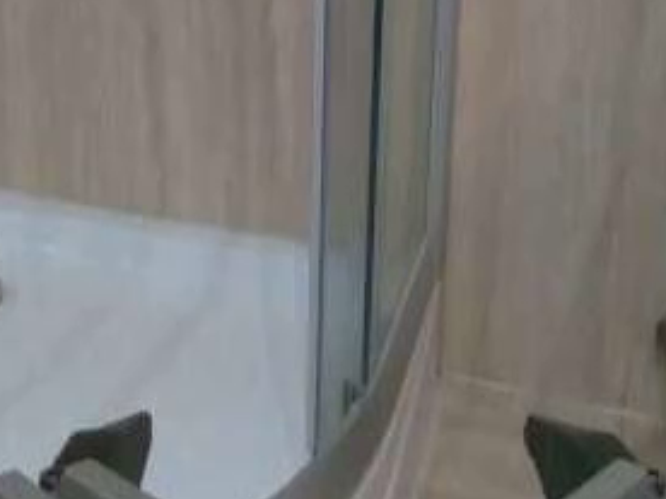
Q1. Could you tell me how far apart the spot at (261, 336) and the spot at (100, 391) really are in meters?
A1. ~0.213 m

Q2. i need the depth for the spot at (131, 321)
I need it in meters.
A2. ~1.058 m

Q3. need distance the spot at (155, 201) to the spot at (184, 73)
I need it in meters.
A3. ~0.162 m

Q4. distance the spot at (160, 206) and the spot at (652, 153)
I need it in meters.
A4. ~0.703 m

